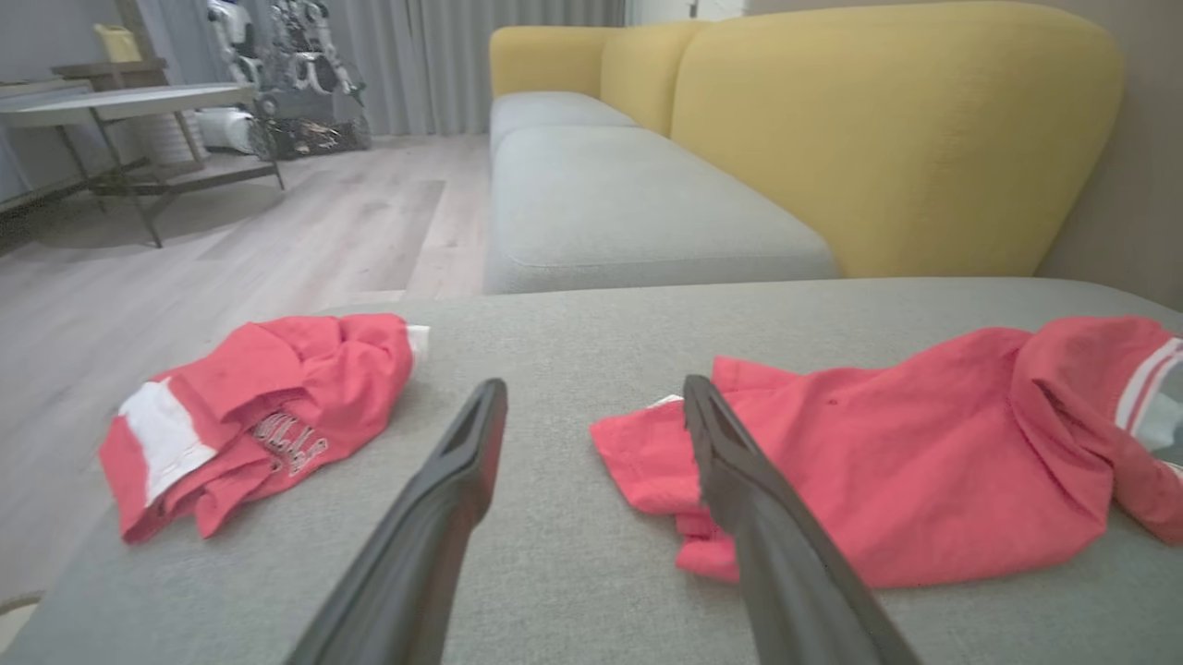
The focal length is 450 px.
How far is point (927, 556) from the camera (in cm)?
22.2
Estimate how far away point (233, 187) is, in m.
2.152
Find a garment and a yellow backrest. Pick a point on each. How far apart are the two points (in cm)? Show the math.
Garment: at (269, 409), depth ≈ 28.1 cm
Yellow backrest: at (909, 118), depth ≈ 62.4 cm
Offset across the image ≈ 75.4 cm
Depth offset = 62.4 - 28.1 = 34.3 cm
Distance = sqrt(offset across the image^2 + depth offset^2) = sqrt(75.4^2 + 34.3^2) = 82.8 cm
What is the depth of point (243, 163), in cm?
258.2
